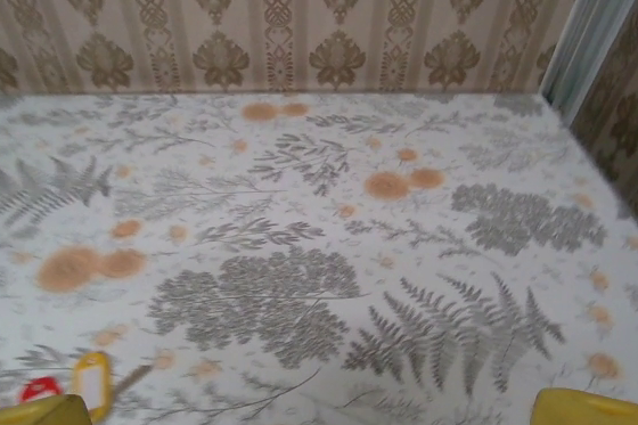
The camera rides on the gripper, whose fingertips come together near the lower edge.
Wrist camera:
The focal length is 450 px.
Input: How far must the jaws travel forward to reach the level of the red key at pixel column 45, row 386? No need to be exact. Tell me briefly.
Output: 15 cm ahead.
Input: lateral offset of the red key at pixel column 45, row 386 from the end effector's fingertips. No need to be exact. Tell me briefly.
Output: About 17 cm to the left.
